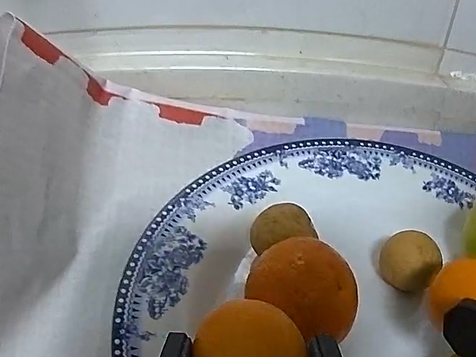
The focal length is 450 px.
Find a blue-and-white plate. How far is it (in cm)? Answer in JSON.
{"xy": [362, 193], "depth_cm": 22.2}
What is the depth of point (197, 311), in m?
0.17
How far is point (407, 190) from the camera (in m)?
0.22
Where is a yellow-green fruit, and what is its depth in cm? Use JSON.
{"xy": [410, 255], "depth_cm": 17.4}
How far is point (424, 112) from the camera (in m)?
0.25
